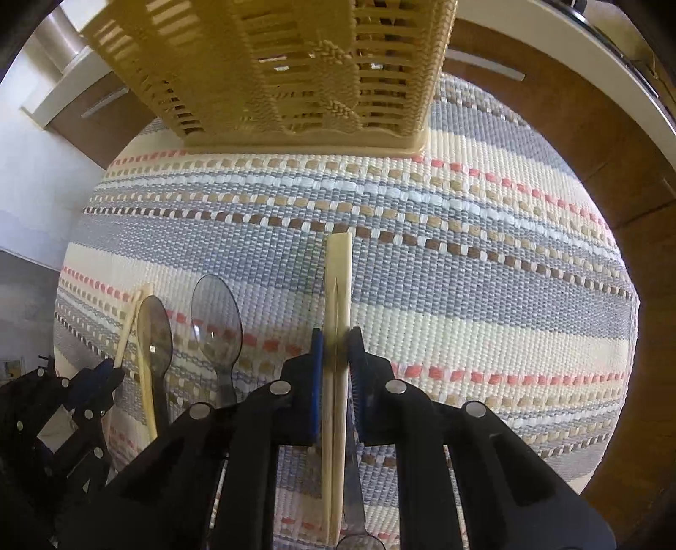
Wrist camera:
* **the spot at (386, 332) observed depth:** 0.131 m
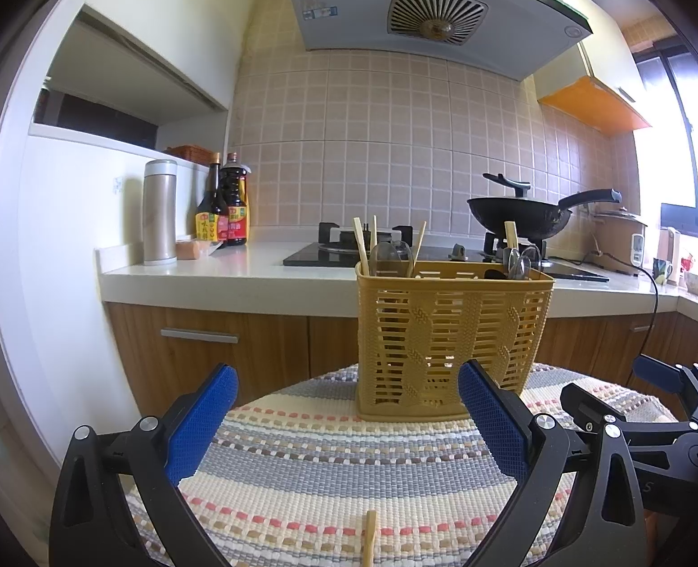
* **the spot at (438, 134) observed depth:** 0.845 m
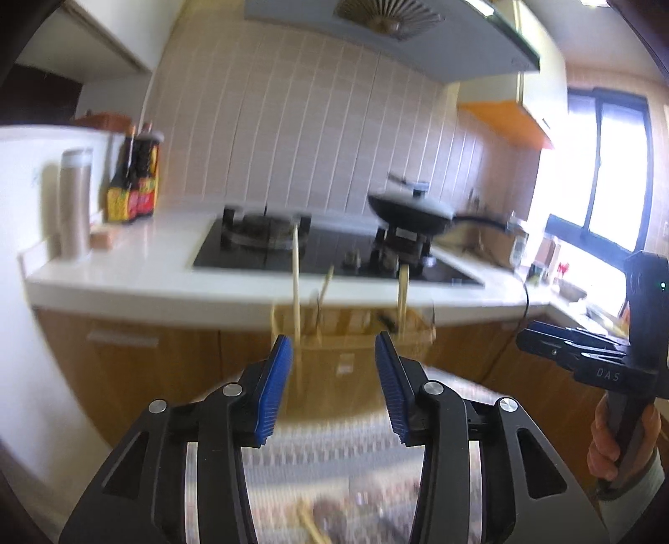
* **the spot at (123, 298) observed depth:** 0.274 m
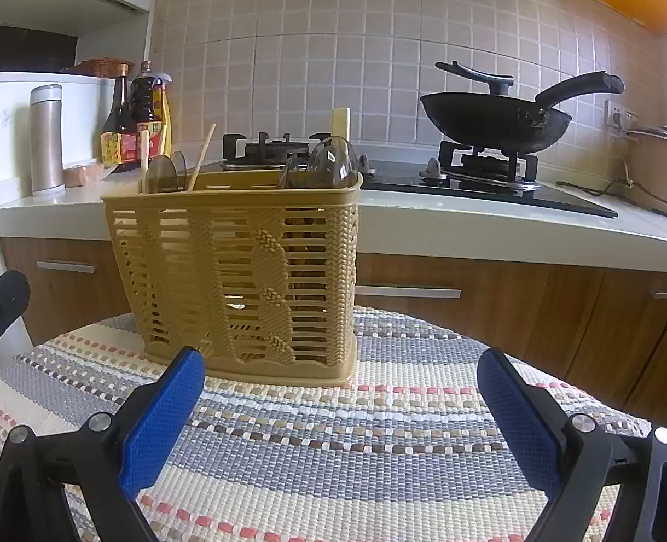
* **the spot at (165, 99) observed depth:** 0.786 m
